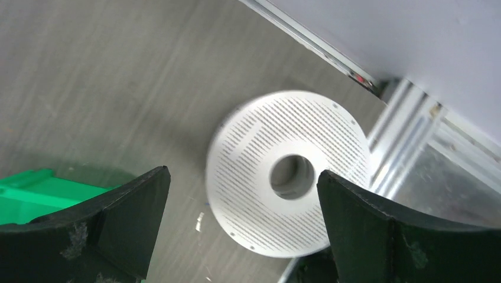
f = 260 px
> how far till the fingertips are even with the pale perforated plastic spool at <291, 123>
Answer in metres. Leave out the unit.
0.121
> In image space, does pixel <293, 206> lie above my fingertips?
no
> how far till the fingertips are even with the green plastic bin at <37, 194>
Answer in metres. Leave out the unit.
0.041
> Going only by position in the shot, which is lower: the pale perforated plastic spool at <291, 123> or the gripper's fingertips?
the gripper's fingertips
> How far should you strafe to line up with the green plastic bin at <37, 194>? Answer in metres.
left: 0.204
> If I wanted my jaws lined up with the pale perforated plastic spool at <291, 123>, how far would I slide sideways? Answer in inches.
right: 2.1
